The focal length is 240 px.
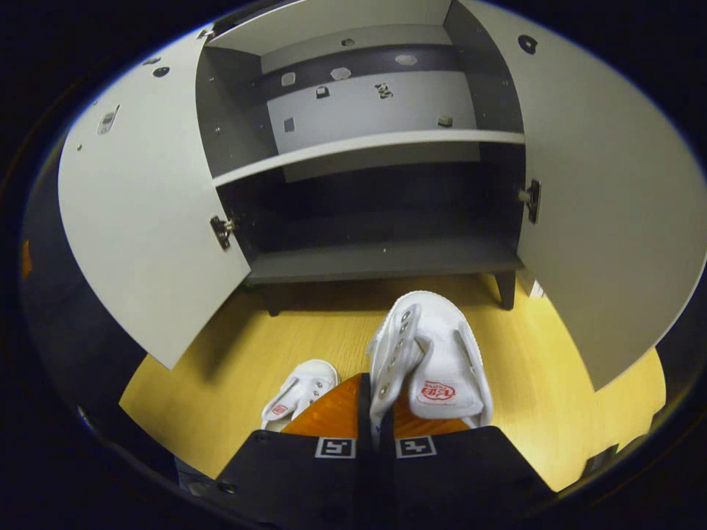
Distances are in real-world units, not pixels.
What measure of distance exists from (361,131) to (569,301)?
21.41 inches

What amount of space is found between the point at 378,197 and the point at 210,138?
0.42 metres

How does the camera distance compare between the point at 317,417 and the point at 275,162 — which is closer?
the point at 317,417

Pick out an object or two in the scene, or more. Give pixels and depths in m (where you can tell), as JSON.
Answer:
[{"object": "wooden floor", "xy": [562, 368], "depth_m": 0.217}, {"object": "white canvas shoe", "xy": [432, 360]}, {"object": "shoe cabinet", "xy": [378, 258], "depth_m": 0.370}]

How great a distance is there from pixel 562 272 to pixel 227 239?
0.47m

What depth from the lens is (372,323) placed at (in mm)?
410

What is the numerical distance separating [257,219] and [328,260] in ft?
0.64

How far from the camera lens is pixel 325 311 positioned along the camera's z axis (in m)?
0.47

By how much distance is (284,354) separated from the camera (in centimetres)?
38.6

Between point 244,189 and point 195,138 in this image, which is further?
point 244,189

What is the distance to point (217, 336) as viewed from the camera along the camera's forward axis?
0.46 metres

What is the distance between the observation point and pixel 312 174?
578 mm

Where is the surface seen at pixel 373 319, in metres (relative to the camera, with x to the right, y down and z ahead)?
(0.036, 0.112, 0.416)

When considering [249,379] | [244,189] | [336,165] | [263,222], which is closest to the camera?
[249,379]

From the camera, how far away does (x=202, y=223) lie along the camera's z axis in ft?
1.01

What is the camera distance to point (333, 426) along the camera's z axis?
7.8cm

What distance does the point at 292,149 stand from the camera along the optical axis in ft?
1.75

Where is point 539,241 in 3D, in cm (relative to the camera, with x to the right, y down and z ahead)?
(22.4, -3.4, 22.3)
